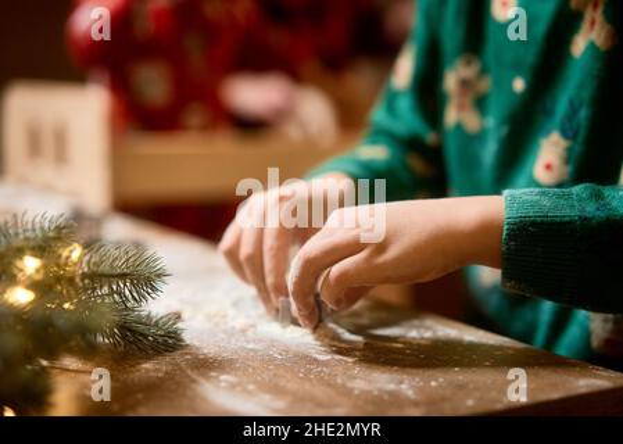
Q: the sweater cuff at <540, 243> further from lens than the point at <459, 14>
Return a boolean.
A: false
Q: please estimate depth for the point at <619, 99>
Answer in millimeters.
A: ~1003 millimetres
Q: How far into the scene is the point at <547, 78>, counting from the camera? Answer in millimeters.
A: ~1060 millimetres
